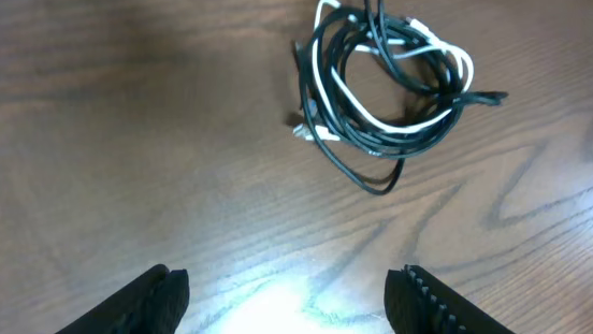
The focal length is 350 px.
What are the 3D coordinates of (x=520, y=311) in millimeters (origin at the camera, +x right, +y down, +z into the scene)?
(211, 137, 332)

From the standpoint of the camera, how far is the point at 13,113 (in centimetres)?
23.7

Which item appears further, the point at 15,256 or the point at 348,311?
the point at 348,311

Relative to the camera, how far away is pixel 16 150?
0.775 feet

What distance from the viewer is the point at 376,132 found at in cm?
28.3

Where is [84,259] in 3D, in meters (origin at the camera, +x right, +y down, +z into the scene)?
(-0.150, 0.065, 0.242)

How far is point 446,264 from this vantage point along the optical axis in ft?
1.04

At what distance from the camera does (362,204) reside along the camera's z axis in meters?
0.30

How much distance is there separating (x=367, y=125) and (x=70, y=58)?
23.1 cm

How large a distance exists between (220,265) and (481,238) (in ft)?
0.78

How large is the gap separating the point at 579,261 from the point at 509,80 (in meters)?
0.20

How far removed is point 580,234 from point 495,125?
145 mm

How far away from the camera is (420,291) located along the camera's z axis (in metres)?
0.08

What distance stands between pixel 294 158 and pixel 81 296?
18.5cm

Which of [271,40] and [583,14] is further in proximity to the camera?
[583,14]

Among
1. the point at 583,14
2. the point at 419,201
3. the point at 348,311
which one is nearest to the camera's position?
the point at 348,311

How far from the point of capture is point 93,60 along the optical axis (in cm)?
25.4

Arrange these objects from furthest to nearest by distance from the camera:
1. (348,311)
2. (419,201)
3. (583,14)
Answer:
1. (583,14)
2. (419,201)
3. (348,311)

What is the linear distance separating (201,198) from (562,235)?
352 mm

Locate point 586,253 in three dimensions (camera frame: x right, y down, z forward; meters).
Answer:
(0.293, 0.088, 0.358)

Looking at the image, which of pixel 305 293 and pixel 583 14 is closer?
pixel 305 293

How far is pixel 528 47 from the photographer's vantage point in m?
0.36

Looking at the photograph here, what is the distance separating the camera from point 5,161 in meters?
0.23
